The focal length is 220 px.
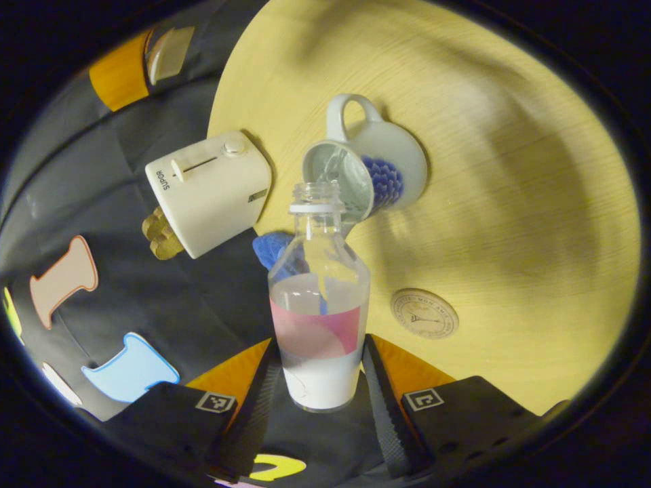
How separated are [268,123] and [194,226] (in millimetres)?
206

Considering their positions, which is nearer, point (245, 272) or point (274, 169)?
point (274, 169)

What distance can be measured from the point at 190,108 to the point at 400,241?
0.608 meters

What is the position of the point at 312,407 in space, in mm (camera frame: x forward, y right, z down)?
(118, -8, 139)

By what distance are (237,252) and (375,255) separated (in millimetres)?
299

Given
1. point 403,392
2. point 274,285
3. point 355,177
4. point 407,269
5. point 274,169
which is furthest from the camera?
point 274,169

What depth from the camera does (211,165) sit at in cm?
24.7

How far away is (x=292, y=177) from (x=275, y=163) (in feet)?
0.143

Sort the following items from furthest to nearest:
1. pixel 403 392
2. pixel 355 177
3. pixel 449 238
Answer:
pixel 449 238, pixel 355 177, pixel 403 392

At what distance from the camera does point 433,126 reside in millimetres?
143

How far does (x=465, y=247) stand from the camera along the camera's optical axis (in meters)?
0.186

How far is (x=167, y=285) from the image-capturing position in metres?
0.341

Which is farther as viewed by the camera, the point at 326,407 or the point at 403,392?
the point at 326,407

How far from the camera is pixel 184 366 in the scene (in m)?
0.302

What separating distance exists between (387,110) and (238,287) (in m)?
0.431

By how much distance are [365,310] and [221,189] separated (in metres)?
0.247

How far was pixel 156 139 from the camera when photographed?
0.354 m

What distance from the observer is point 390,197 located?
0.146 m

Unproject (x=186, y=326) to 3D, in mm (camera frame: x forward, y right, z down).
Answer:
(336, -277, 185)

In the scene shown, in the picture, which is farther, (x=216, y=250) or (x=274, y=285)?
(x=216, y=250)

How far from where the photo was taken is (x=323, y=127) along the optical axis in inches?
8.64

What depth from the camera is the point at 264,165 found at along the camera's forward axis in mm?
292

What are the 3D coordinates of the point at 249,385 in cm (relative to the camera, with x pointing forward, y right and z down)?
(7.7, -3.6, 7.7)
